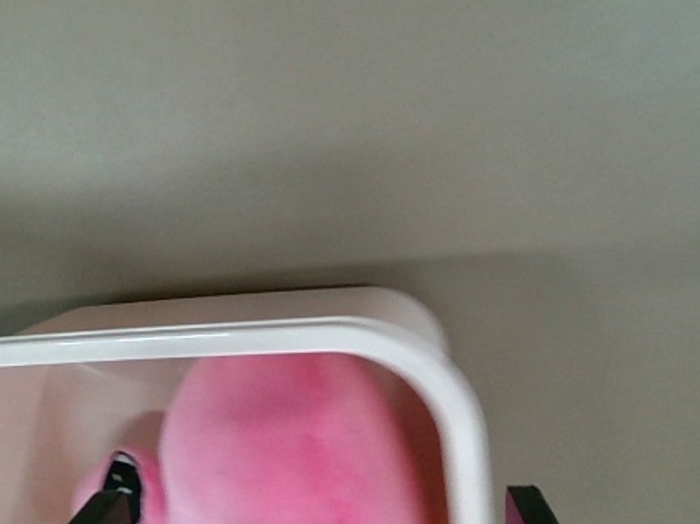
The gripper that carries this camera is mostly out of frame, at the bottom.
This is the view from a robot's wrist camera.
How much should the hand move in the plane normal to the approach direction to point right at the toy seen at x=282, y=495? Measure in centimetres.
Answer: Move 2.7 cm to the left and 7.2 cm down.
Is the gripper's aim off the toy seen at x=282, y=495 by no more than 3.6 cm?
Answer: No
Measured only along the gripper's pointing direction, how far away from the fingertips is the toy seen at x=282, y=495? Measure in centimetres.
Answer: The toy seen at x=282, y=495 is 14.8 cm ahead.
